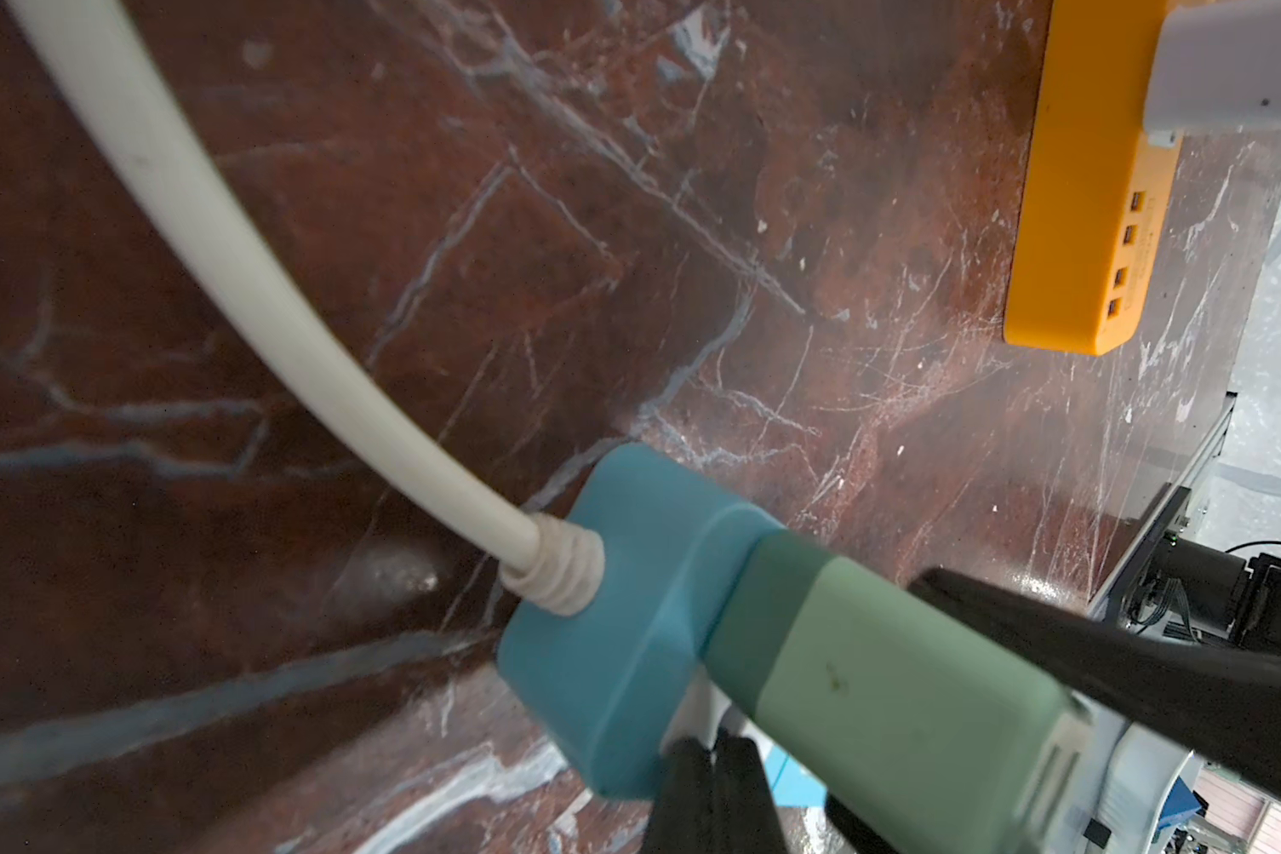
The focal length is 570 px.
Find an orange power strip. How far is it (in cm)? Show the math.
Pixel: (1100, 179)
Opposite edges: (1034, 128), (1179, 151)
Apparent size = √((1179 - 1034)² + (151 - 128)²) = 147 px
True size ≈ 4.9 cm
Distance from the camera = focal length × true size / apparent size = 570 × 4.9 / 147 = 19.0 cm
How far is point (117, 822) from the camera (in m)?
0.072
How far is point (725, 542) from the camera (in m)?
0.089
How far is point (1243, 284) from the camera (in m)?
0.546
